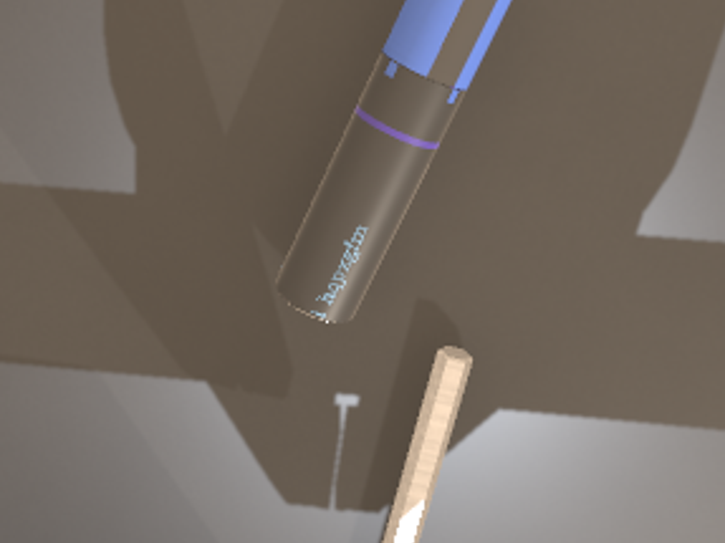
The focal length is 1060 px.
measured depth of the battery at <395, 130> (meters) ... 0.12
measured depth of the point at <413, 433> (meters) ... 0.14
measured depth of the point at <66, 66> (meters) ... 0.13
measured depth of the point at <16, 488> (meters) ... 0.15
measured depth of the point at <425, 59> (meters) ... 0.12
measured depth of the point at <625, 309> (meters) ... 0.14
